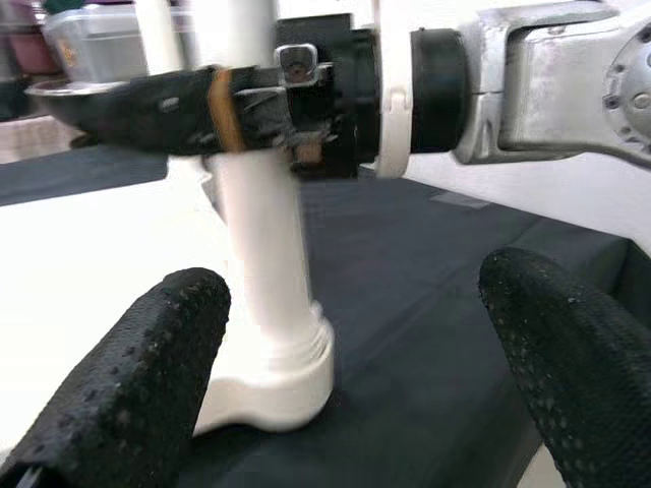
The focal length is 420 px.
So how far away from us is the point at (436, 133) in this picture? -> approx. 0.148 metres
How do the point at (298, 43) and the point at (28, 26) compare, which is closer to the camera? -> the point at (298, 43)
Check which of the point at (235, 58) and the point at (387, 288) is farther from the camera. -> the point at (387, 288)
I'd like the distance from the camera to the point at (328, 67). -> approx. 0.134 metres
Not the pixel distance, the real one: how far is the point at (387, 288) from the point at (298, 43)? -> approx. 0.237 metres
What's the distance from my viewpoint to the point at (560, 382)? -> approx. 0.071 metres
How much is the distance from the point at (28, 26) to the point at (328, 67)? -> approx. 1.010 metres
